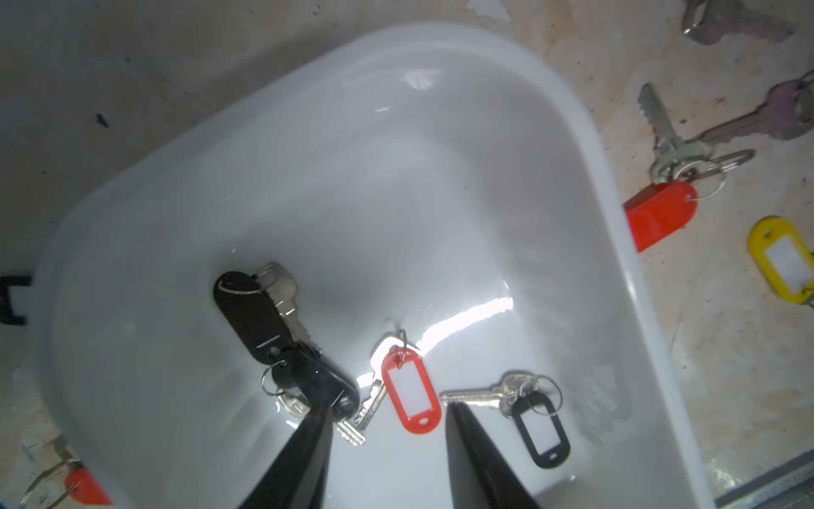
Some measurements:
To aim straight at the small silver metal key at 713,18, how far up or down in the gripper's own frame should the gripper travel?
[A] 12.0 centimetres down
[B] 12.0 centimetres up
[B] 12.0 centimetres up
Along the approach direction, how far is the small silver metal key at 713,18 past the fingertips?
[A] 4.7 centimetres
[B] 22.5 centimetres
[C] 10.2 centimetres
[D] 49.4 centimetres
[C] 10.2 centimetres
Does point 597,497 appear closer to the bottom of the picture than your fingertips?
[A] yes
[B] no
[A] yes
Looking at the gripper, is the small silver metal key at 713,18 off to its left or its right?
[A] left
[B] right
[B] right
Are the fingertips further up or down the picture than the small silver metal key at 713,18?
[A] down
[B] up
[A] down
